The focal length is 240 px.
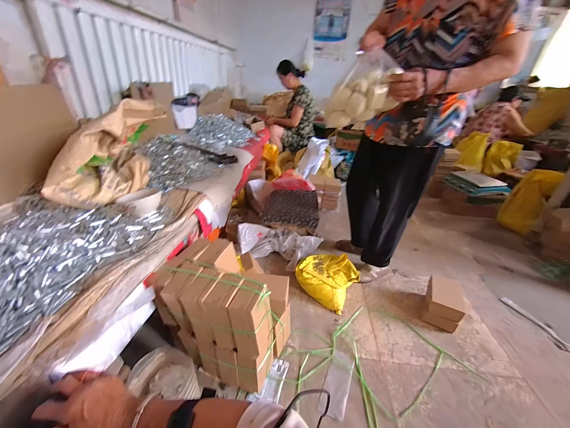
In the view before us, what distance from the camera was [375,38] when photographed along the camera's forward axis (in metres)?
0.79

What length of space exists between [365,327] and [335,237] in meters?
0.70

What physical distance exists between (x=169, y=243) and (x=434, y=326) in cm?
111.9

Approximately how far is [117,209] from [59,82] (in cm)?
67.0

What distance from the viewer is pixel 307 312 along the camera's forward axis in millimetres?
1078

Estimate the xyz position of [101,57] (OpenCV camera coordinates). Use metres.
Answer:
(-0.955, -0.815, 1.270)

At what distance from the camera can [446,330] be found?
1.03m

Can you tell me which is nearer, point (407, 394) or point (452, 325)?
point (407, 394)

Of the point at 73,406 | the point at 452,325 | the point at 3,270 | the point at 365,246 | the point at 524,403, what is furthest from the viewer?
the point at 365,246

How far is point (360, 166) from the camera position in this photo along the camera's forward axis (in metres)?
1.16

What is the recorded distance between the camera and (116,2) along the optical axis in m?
1.39

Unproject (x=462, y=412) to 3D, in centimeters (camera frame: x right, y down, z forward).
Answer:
(57.0, 63.7, 78.3)

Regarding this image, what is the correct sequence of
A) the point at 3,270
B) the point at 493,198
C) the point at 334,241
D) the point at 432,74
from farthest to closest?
the point at 493,198 > the point at 334,241 > the point at 432,74 > the point at 3,270

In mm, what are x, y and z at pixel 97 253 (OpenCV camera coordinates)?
(-533, 111, 692)

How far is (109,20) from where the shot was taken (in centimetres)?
128.4

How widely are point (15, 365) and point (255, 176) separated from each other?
176.6 cm

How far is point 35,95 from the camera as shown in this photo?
91.9 centimetres

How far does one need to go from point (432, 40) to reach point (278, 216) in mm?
915

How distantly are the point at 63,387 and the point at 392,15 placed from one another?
1.30 metres

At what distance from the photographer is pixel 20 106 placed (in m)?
0.88

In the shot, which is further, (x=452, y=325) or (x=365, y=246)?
(x=365, y=246)

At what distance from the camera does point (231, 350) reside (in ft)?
2.36

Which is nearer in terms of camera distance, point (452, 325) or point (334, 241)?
point (452, 325)
